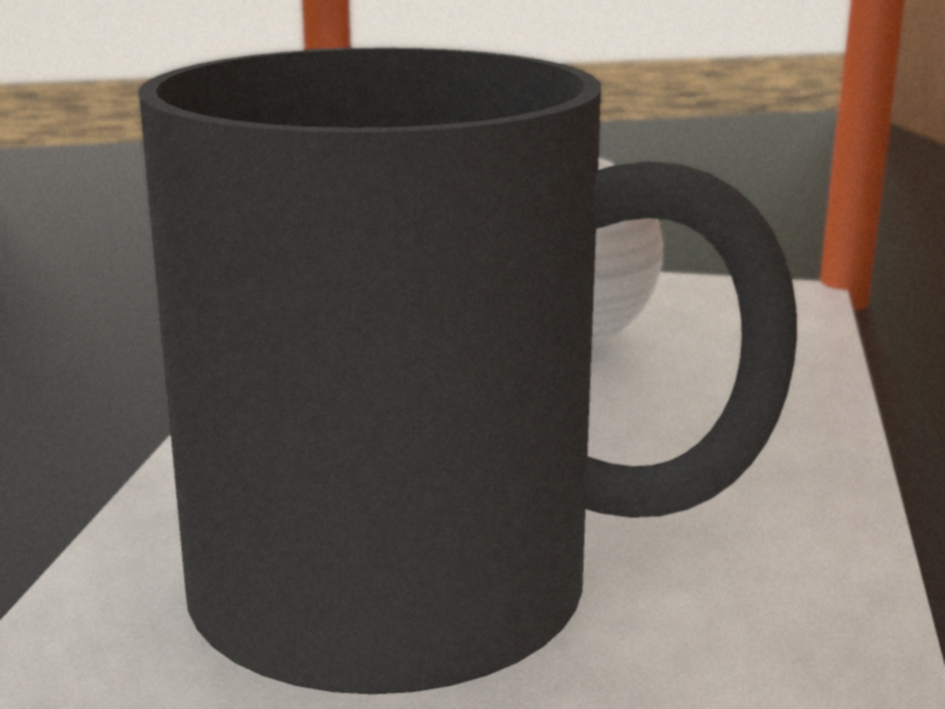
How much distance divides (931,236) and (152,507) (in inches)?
13.45

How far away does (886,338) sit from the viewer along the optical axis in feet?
1.345

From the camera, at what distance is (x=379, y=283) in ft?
0.663

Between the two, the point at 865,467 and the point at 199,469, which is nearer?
the point at 199,469

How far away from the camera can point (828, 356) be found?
377mm

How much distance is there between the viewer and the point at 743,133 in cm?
68.3

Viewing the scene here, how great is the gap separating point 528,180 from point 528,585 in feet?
0.245

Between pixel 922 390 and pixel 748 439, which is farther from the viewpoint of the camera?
pixel 922 390

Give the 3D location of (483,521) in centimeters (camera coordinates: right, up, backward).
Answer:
(0.2, -2.8, -22.3)

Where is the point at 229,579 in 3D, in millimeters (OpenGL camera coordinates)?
(-43, -40, -232)

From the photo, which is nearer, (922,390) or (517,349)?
(517,349)

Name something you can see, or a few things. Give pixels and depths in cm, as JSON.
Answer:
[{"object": "mug", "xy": [410, 353], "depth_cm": 20.7}]

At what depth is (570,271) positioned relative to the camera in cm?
22.1

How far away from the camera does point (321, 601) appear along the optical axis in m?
0.224

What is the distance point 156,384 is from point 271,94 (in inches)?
5.48

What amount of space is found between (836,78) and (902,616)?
4863mm

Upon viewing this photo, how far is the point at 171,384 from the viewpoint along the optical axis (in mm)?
232

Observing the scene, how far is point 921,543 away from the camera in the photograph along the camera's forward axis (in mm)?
293
